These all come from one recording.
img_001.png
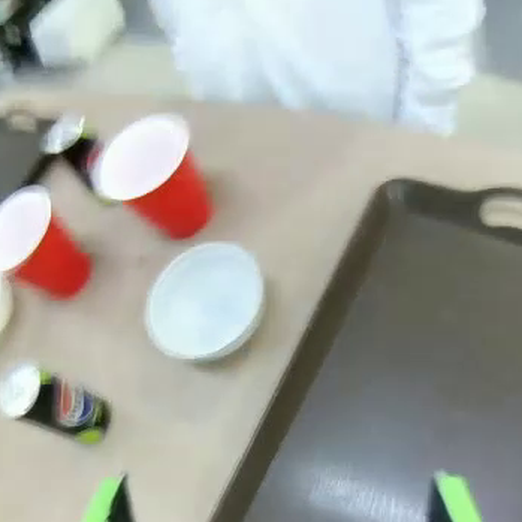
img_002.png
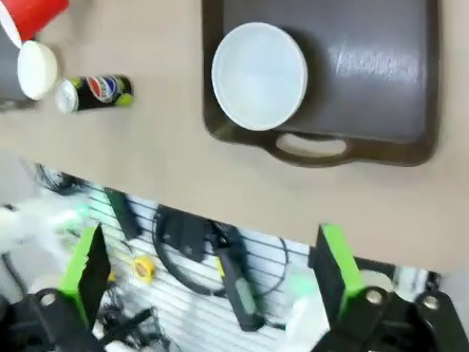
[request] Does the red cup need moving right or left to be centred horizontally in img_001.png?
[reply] right
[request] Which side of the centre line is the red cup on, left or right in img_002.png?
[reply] left
